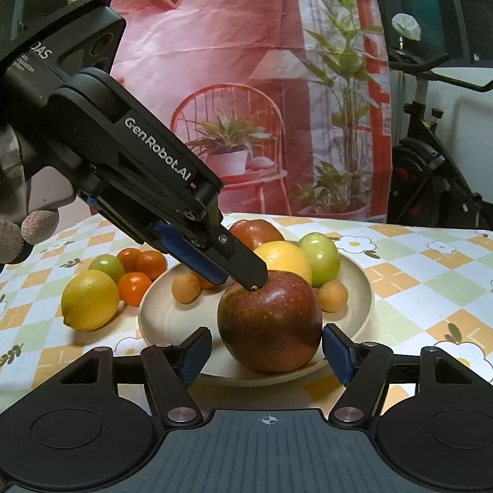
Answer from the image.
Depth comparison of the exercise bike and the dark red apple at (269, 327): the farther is the exercise bike.
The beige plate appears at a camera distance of 9.3 inches.
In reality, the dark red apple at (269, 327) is 2.0 inches wide.
